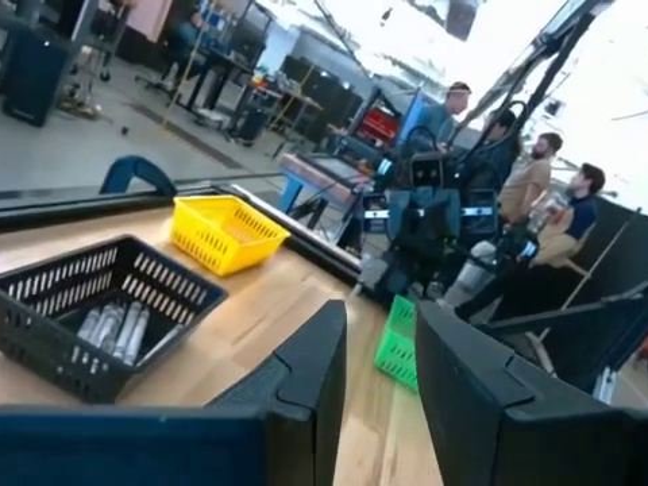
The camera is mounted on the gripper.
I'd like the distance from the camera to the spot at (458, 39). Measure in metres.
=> 4.377 metres.
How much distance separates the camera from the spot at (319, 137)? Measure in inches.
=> About 194.4 inches from the camera.
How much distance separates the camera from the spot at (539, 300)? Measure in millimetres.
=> Its depth is about 3380 millimetres.
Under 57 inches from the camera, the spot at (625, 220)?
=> nope
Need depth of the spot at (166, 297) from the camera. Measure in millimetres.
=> Somewhere near 414 millimetres.
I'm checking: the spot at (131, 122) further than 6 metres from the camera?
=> nope
